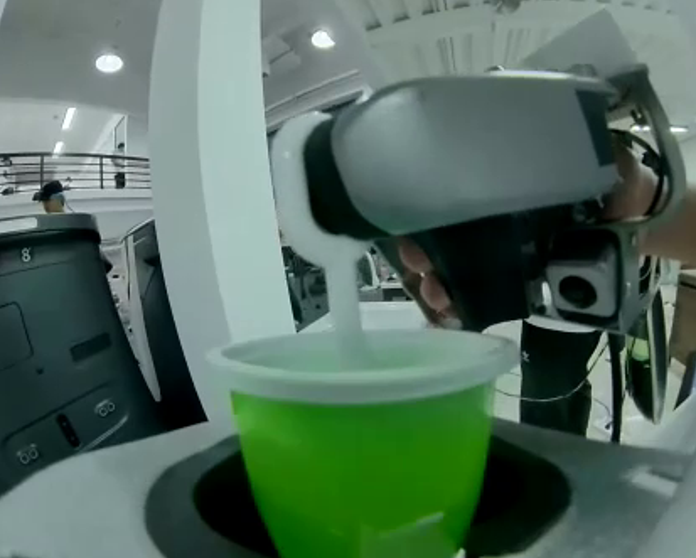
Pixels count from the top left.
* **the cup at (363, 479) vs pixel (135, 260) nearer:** The cup at (363, 479).
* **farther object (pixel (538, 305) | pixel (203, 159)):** Pixel (203, 159).
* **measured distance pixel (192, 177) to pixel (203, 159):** 4.4 centimeters.
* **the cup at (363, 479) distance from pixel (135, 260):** 116.5 centimeters.
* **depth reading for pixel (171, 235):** 53.4 centimeters.
